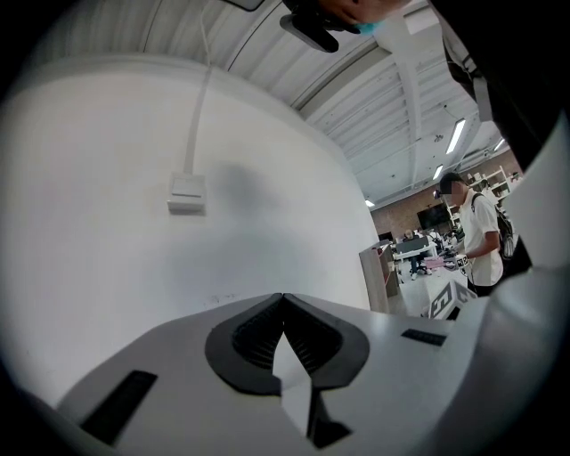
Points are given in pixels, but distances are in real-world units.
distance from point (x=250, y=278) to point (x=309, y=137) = 118 centimetres
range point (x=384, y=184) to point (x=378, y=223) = 219 centimetres
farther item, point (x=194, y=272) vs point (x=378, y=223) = point (x=378, y=223)
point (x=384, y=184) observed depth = 348 centimetres
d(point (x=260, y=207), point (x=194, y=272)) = 28 centimetres
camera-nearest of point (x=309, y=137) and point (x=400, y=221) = point (x=309, y=137)
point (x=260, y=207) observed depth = 44 centimetres
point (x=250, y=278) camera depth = 35 centimetres
